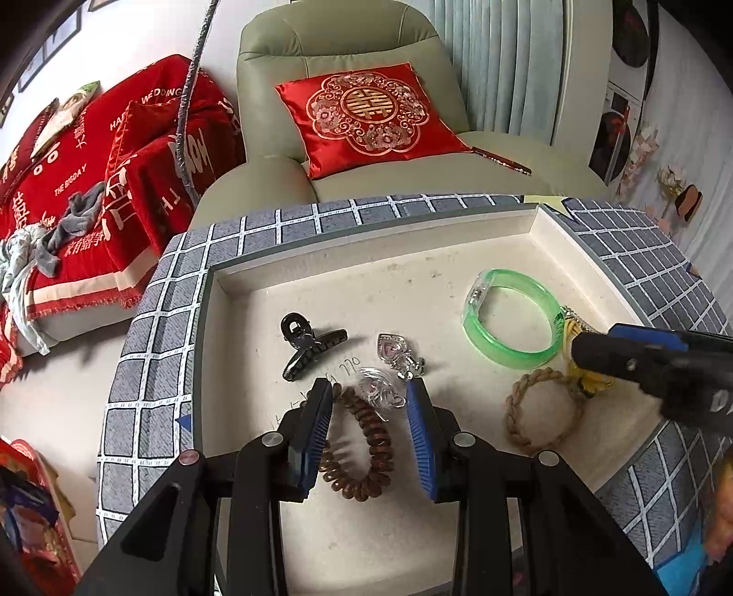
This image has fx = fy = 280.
> From where the camera sits, does pixel <438, 258> lie nearer than pixel <165, 184>? (yes/no)
Yes.
> From where the camera sits, does pixel <369, 193> lie nearer than pixel <470, 473>? (yes/no)
No.
> From where the camera sits, does pixel <320, 275> lie nearer than pixel <330, 341>? (yes/no)
No.
> At what distance from the camera does pixel <332, 88> appear, in mm? A rough figure will do.
562
